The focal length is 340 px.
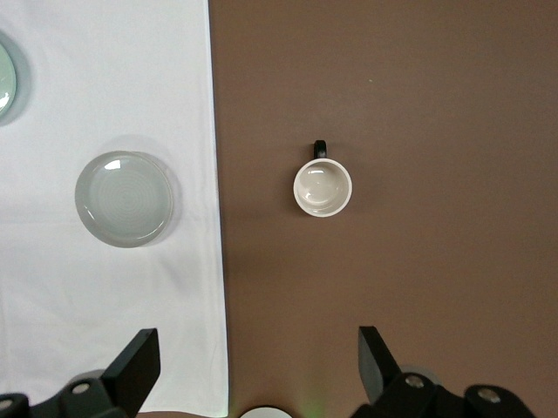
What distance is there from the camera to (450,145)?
61.5 cm

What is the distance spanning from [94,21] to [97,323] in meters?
0.578

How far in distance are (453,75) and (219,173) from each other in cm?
45.9

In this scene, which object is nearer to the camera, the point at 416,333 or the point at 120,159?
the point at 120,159

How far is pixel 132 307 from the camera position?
0.677 metres

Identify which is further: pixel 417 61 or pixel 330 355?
pixel 330 355

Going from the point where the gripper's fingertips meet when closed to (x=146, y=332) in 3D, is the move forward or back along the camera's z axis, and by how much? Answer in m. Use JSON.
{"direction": "back", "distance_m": 0.023}

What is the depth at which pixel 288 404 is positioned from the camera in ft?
2.293

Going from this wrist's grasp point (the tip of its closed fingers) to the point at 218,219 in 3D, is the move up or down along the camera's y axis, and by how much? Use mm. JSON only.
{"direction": "up", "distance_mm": 43}

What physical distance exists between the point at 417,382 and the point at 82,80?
71.5cm

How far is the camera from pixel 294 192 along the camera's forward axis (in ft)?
1.977

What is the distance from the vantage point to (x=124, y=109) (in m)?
0.619

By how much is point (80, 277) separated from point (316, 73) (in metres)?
0.603

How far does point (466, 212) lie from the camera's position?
63.2cm

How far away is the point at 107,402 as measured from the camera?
0.096 m

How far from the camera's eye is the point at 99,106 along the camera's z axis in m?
0.619

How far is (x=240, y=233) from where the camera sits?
2.131 feet

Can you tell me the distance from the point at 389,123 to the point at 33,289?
0.770 m

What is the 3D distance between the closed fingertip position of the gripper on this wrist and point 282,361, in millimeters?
578

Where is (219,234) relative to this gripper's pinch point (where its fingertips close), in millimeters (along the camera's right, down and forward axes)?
(-108, -13, 486)

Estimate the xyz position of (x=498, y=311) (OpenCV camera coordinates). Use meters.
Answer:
(0.427, 0.199, 0.657)

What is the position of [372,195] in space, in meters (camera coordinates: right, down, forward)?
(0.172, -0.028, 0.633)

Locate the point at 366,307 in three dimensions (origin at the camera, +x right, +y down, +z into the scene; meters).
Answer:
(0.168, 0.192, 0.663)

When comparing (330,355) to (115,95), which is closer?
(115,95)

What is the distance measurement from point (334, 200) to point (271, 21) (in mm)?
338
